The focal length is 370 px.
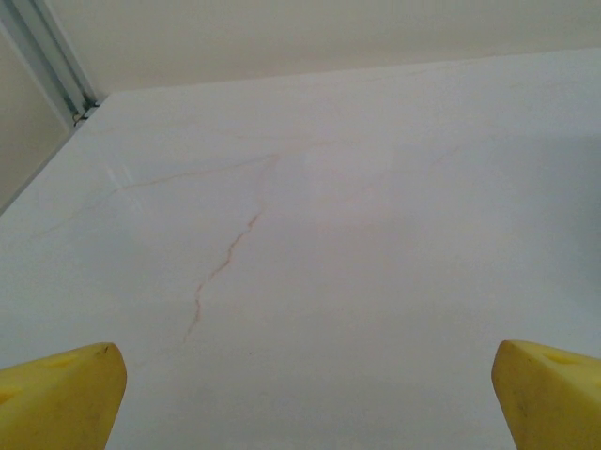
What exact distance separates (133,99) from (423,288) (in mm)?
378

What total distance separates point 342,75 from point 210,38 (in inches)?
5.88

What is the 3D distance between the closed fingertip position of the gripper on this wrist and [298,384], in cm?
8.6

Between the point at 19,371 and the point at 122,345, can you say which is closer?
the point at 19,371

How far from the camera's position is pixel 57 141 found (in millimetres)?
416

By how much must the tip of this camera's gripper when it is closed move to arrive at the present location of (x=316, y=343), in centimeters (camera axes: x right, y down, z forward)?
(0.6, 2.5, 8.9)

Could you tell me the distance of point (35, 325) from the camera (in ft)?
0.692

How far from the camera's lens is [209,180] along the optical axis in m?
0.289

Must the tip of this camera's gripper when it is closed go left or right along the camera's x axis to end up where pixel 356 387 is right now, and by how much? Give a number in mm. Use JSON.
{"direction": "right", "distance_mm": 23}

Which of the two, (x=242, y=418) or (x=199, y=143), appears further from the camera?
(x=199, y=143)

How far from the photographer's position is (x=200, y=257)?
233 mm

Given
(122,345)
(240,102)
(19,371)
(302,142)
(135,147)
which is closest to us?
(19,371)

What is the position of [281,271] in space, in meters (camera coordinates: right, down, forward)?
(-0.012, 0.029, 0.218)

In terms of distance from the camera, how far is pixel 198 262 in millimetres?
230

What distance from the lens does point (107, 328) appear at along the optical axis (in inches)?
8.02

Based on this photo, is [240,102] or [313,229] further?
[240,102]

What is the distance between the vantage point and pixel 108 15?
1.284 feet

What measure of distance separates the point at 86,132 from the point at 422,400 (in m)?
0.383

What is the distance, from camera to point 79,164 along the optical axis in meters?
0.331

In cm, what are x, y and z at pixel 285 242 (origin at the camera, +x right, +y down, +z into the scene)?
(-1.0, 1.2, 23.4)

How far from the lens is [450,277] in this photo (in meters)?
0.200

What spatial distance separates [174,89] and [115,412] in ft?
1.309

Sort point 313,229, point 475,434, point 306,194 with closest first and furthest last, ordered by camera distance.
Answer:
point 475,434, point 313,229, point 306,194

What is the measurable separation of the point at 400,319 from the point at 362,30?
0.322m

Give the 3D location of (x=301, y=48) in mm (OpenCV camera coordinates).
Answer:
(0, -191, 402)

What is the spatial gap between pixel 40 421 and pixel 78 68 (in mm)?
473

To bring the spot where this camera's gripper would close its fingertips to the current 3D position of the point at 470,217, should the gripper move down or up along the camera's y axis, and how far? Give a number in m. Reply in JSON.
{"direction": "up", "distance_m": 0.038}
